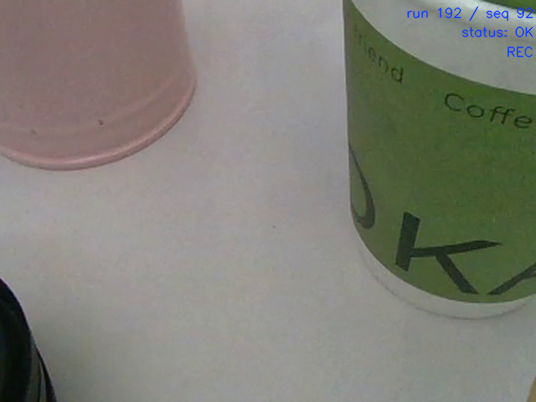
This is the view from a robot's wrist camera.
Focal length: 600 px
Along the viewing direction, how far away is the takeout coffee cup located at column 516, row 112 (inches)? ~4.0 in
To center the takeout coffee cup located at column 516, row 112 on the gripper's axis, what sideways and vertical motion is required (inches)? 1.9 in to the right / 1.5 in up
